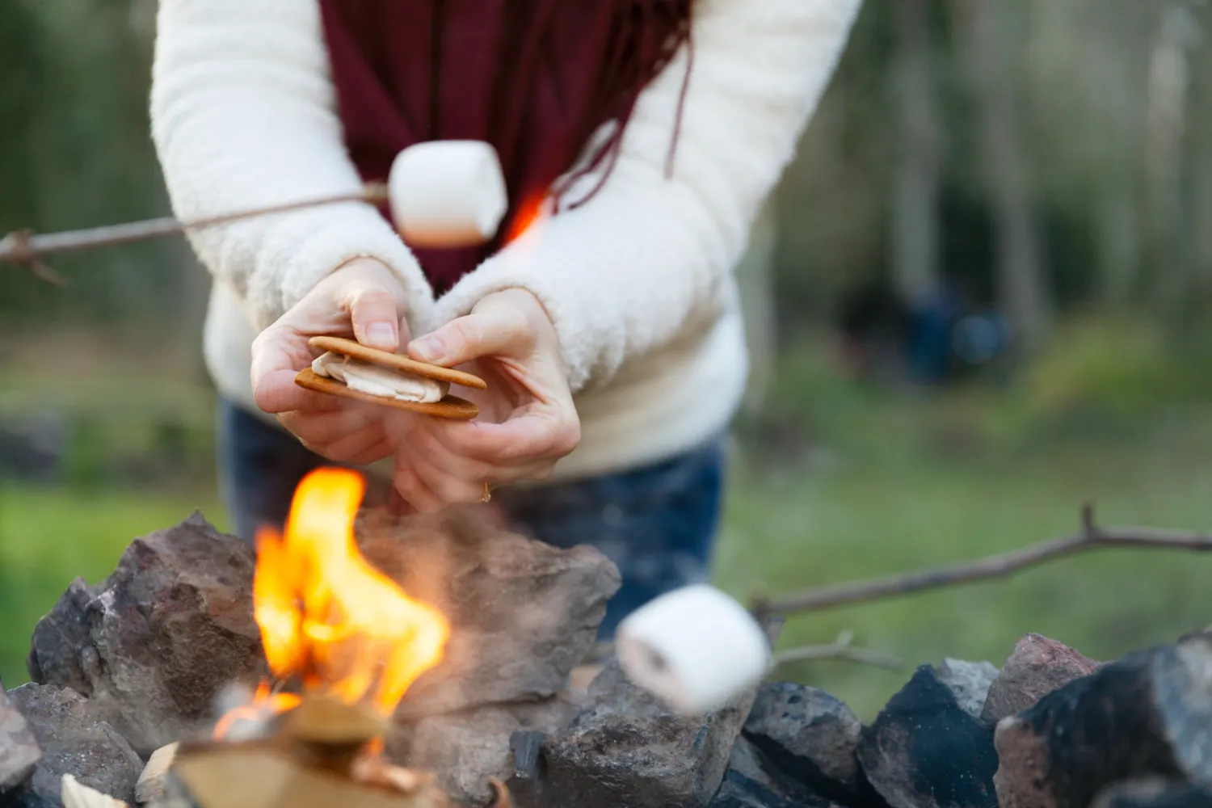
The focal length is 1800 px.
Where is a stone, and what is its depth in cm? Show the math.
Position in the image: (491, 604)
Edge pixels: (358, 524), (583, 658)
Size in pixels = √((583 - 358)² + (658 - 524)²) = 262 px
Real size ≈ 16.2 cm
Distance = focal length · real size / size in pixels = 1800 · 16.2 / 262 = 111.3 cm
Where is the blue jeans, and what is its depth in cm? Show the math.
Position in the image: (557, 512)
Edge pixels: (222, 465), (717, 534)
Size in pixels = √((717 - 222)² + (534 - 465)²) = 500 px
Real size ≈ 36.7 cm
Distance = focal length · real size / size in pixels = 1800 · 36.7 / 500 = 132.1 cm
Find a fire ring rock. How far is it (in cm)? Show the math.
Position in the image: (155, 635)
Edge pixels: (80, 693), (252, 557)
Size in pixels = √((252 - 80)² + (693 - 557)²) = 219 px
Real size ≈ 12.7 cm
Distance = focal length · real size / size in pixels = 1800 · 12.7 / 219 = 104.4 cm
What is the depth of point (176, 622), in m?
1.030
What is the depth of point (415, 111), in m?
1.216
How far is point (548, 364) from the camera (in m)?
1.035
